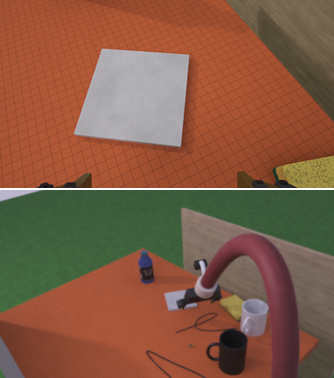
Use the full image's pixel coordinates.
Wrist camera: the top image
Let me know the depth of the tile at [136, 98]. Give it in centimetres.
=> Roughly 21.8 cm
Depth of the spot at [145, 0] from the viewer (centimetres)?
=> Roughly 29.7 cm
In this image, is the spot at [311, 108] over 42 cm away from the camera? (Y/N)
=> N
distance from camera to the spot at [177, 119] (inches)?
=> Roughly 8.1 in
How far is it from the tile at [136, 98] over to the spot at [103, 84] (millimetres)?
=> Roughly 44 mm
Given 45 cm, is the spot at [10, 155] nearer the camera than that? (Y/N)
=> Y
